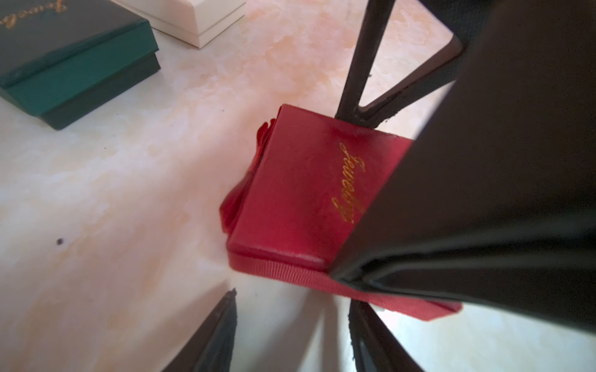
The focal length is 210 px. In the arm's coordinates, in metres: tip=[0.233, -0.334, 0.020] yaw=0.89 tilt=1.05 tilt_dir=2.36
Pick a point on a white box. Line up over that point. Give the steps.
White box: at (191, 19)
Spot straight below the gripper: (291, 301)
Gap right in the image ~ -0.087 m
Gap up in the image ~ 0.187 m
Image right, in the arm's axes = (cos(yaw), sin(yaw)) = (cos(0.89), sin(0.89)) = (0.629, 0.777)
Image up, in the arm's axes = (-sin(yaw), cos(yaw)) = (-0.777, 0.629)
Move = gap right * image right + gap up * image up = -0.087 * (0.629, 0.777) + 0.187 * (-0.777, 0.629) = (-0.200, 0.050) m
Goal = tip + move = (0.233, -0.334) + (-0.200, 0.050) = (0.033, -0.284) m
Length of the move = sqrt((-0.200)**2 + 0.050**2) = 0.206 m
Lined up before moving (within 0.02 m)? 0.206 >= 0.02, so no
